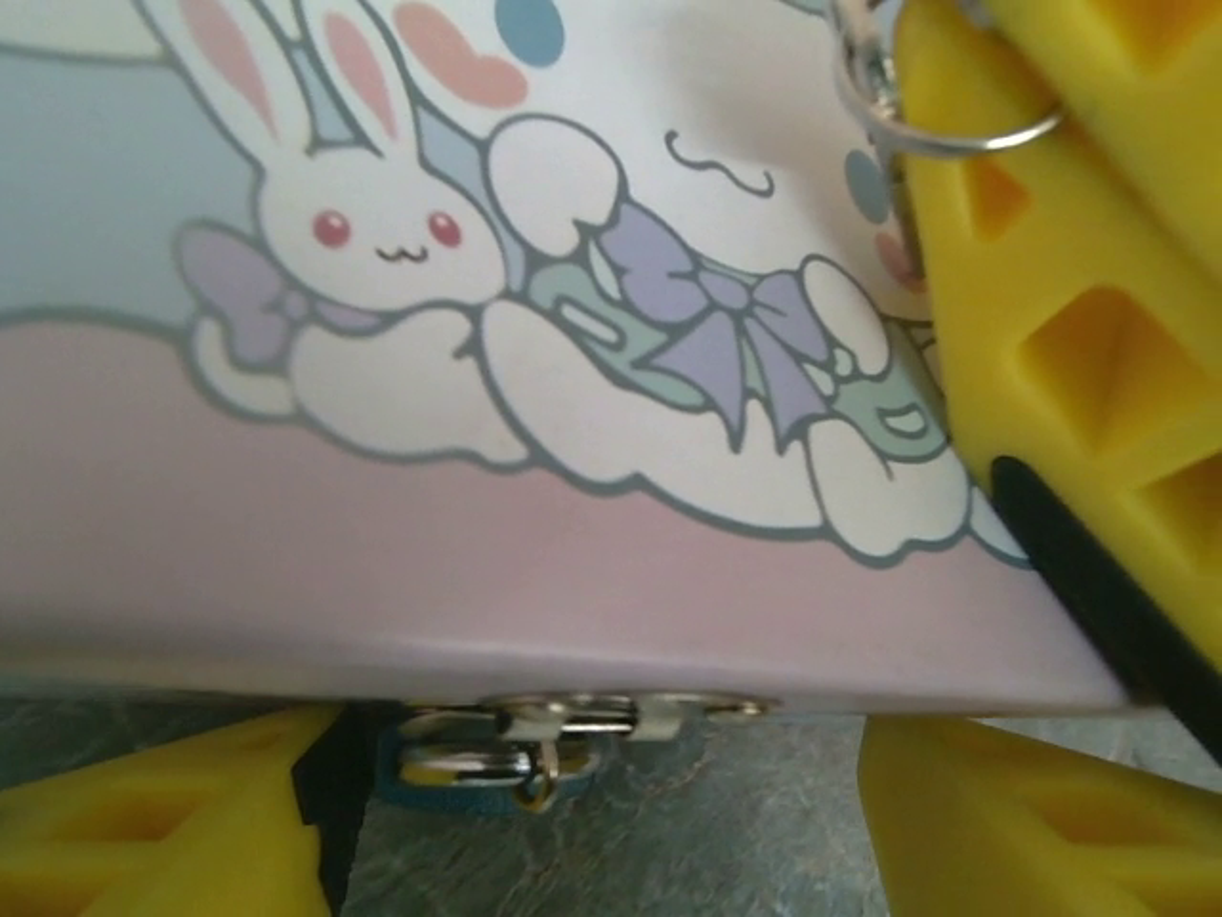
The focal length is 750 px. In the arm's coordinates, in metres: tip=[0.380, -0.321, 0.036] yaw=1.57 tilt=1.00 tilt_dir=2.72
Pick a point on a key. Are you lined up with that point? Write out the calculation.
Key: at (863, 67)
Where the gripper would land if lowered vertically: (611, 738)
Error right in the image ≈ -0.020 m (as if seen from straight overhead; perspective puts the point's pixel right of the landing spot)
Error up in the image ≈ 0.037 m
Image right, in the arm's axes = (cos(yaw), sin(yaw)) = (cos(1.57), sin(1.57)) = (0.001, 1.000)
Image up, in the arm's axes = (-sin(yaw), cos(yaw)) = (-1.000, 0.001)
Move = error right × image right + error up × image up = -0.020 × (0.001, 1.000) + 0.037 × (-1.000, 0.001) = (-0.037, -0.020) m
Target = tip + move = (0.380, -0.321) + (-0.037, -0.020) = (0.343, -0.341) m
Distance to move = √((-0.037)² + (-0.020)²) = 0.042 m
Lined up (within 0.02 m)? 0.042 ≥ 0.02, so no
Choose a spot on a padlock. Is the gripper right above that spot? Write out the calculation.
Padlock: at (468, 774)
Where the gripper would land if lowered vertically: (611, 738)
Error right in the image ≈ -0.020 m
Error up in the image ≈ -0.004 m
Image right, in the arm's axes = (cos(yaw), sin(yaw)) = (cos(1.57), sin(1.57)) = (0.001, 1.000)
Image up, in the arm's axes = (-sin(yaw), cos(yaw)) = (-1.000, 0.001)
Move = error right × image right + error up × image up = -0.020 × (0.001, 1.000) + (-0.004) × (-1.000, 0.001) = (0.004, -0.020) m
Target = tip + move = (0.380, -0.321) + (0.004, -0.020) = (0.384, -0.341) m
Distance to move = √(0.004² + (-0.020)²) = 0.02040 m
Lined up (within 0.02 m)? 0.02040 ≥ 0.02, so no
